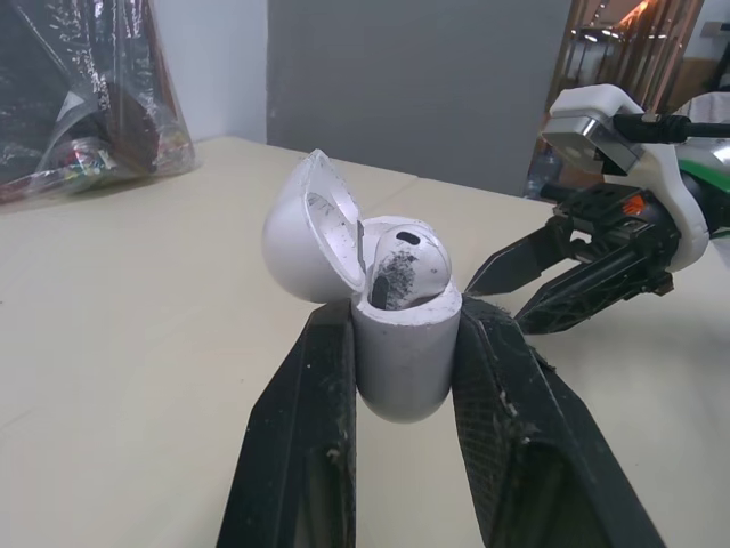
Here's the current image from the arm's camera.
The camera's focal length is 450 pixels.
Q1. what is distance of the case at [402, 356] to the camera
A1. around 77 mm

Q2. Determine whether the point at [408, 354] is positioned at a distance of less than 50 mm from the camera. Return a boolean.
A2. false

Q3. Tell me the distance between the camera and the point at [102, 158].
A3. around 485 mm

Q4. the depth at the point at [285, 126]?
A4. around 878 mm

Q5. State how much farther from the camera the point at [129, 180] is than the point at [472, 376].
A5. around 460 mm

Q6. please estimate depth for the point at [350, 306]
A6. around 81 mm

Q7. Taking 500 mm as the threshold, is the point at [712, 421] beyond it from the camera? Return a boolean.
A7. false

